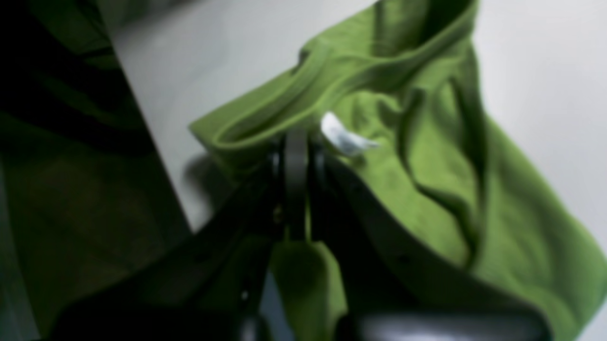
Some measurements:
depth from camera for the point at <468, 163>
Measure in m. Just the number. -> 0.15
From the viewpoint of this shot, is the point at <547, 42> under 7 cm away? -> No.
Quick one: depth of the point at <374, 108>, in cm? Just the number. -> 15
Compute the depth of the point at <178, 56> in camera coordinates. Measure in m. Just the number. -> 0.20
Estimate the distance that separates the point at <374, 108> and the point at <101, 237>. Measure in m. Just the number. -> 1.14
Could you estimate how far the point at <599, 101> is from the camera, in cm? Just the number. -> 16
